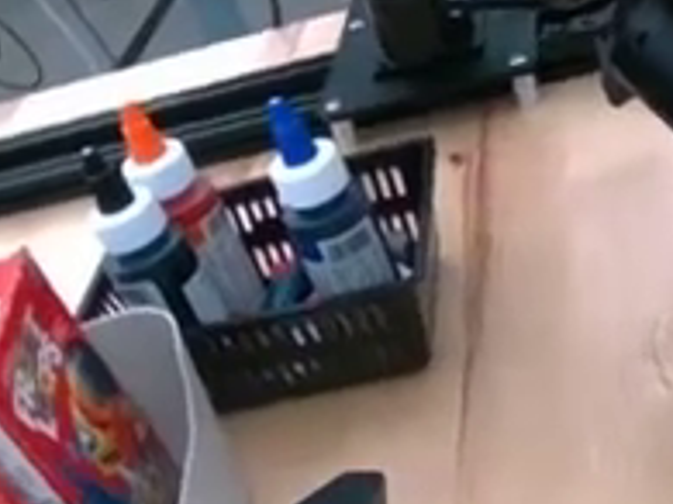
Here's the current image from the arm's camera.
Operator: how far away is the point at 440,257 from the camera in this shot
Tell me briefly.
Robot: Somewhere near 53cm.
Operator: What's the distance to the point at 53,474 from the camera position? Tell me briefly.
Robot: 35cm.
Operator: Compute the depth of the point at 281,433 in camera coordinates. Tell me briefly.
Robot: Around 46cm.
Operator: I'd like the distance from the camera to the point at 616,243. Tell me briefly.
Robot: Its depth is about 49cm.
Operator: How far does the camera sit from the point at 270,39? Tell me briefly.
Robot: Around 82cm.
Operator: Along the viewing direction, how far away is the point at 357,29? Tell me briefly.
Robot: Roughly 70cm.
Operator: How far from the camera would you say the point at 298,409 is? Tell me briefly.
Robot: Looks like 47cm.
